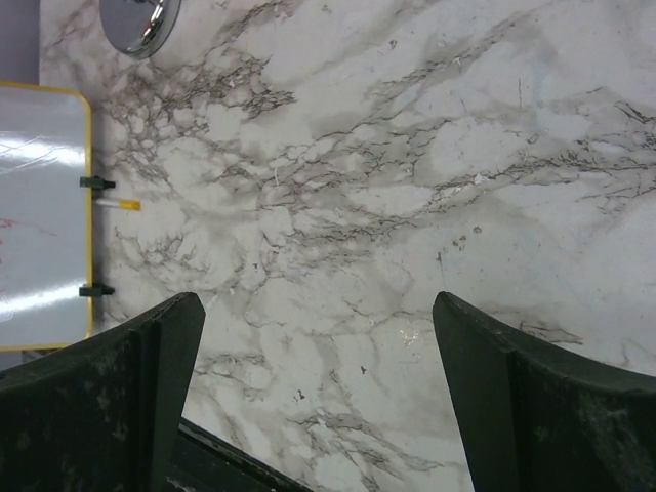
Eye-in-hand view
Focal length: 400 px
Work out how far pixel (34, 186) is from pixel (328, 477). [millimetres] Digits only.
512
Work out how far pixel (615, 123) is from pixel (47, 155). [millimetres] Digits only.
620
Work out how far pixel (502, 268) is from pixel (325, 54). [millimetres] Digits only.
241
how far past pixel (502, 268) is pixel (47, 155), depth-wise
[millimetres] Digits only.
234
